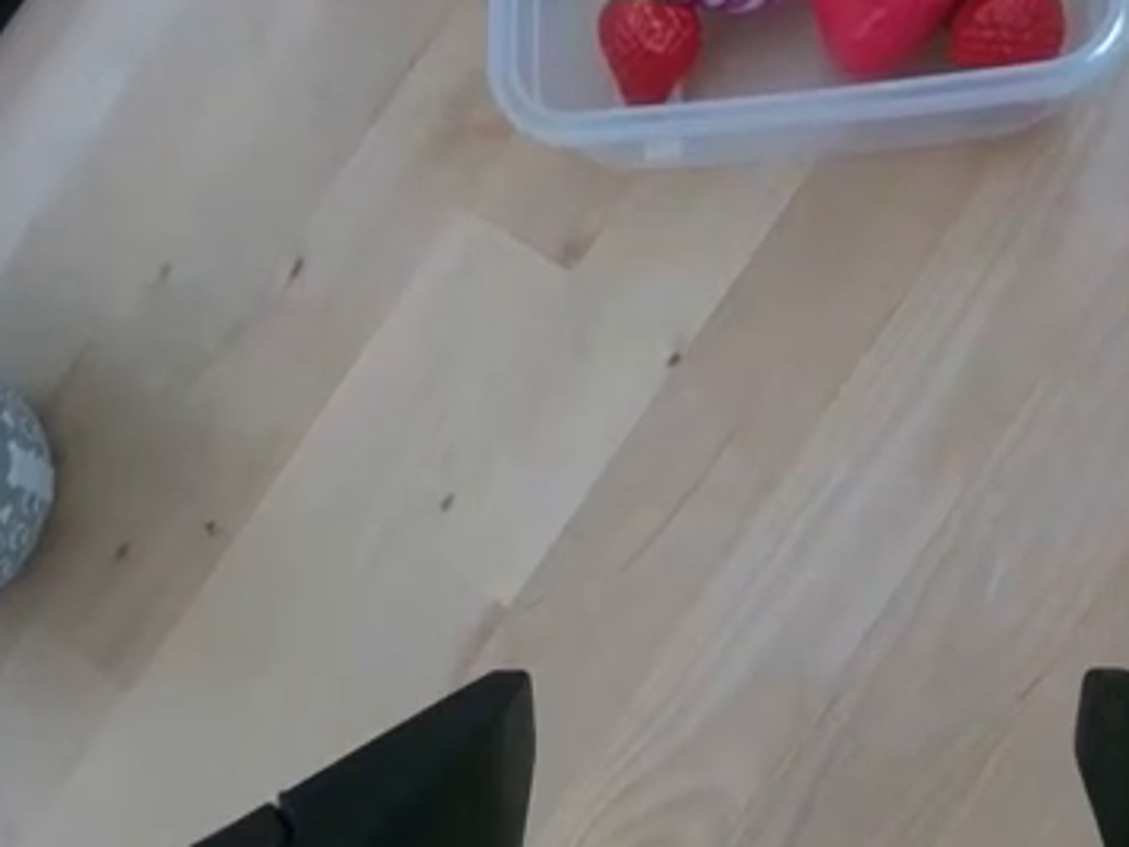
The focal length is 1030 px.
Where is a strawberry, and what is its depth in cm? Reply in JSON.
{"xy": [1006, 23], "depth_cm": 28.4}
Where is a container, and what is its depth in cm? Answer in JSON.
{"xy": [765, 109], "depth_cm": 27.2}
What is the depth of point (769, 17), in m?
0.32
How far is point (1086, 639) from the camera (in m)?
0.28
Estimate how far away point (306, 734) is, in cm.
32.4
